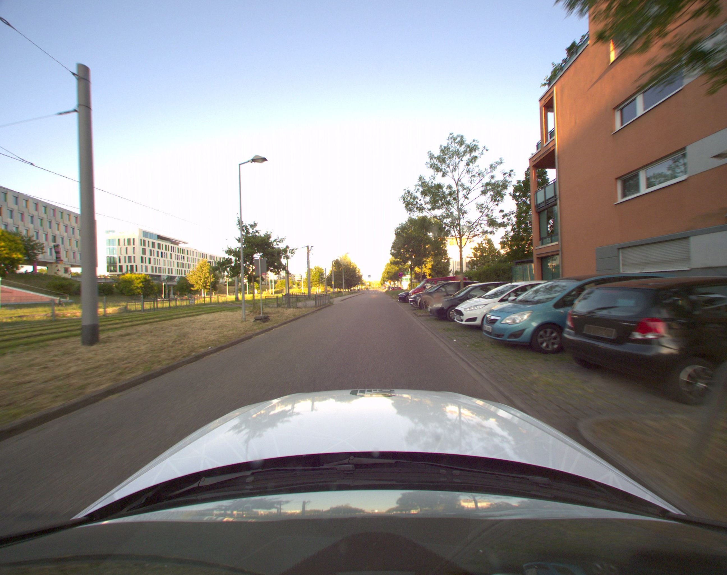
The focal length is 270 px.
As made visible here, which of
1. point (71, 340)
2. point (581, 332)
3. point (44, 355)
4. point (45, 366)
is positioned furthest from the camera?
point (71, 340)

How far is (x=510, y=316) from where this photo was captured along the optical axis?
236 inches

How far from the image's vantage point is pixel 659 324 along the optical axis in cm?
334

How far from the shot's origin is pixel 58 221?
78.8 meters

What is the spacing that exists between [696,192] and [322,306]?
1915cm

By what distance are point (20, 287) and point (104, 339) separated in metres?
66.5

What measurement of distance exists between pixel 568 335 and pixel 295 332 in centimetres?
785

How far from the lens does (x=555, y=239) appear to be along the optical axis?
50.6 ft

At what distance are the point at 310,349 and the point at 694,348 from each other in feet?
21.2

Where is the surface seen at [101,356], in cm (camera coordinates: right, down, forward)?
(-601, 156, 611)

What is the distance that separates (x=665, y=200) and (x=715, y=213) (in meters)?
1.56

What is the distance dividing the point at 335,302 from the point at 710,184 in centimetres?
2374

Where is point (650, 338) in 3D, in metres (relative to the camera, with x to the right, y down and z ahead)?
(3.45, 0.63, 3.33)

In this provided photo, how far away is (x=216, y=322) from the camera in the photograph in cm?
1201

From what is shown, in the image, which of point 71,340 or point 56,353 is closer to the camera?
point 56,353

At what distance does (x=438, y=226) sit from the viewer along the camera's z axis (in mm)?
15084

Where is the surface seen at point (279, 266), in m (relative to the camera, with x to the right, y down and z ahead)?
(-5.03, -1.06, 15.34)

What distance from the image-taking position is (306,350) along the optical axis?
6674mm

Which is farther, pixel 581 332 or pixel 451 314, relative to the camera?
pixel 451 314

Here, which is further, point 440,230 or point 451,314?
point 440,230

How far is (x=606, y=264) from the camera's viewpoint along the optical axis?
458 inches

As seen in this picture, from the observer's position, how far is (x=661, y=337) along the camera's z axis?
10.8 ft

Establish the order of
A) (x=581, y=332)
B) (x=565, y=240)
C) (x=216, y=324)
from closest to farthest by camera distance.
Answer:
(x=581, y=332)
(x=216, y=324)
(x=565, y=240)
